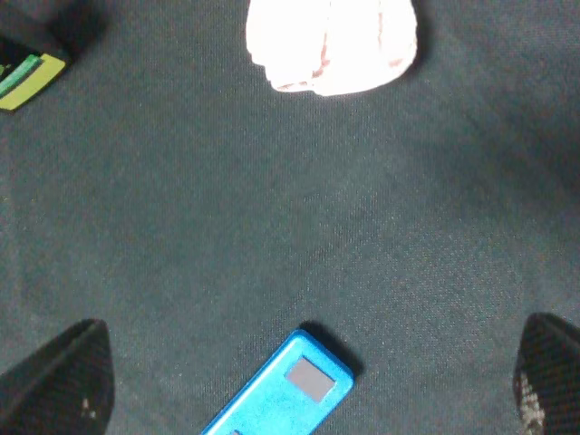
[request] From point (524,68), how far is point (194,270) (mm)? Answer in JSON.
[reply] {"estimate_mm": 270}
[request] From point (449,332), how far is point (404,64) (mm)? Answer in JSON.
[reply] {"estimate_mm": 189}
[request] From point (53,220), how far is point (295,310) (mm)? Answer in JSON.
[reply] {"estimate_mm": 187}
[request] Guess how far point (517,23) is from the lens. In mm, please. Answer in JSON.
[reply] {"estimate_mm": 378}
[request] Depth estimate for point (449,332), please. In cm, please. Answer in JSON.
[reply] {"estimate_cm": 39.6}
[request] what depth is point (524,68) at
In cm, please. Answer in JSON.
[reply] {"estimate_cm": 38.0}
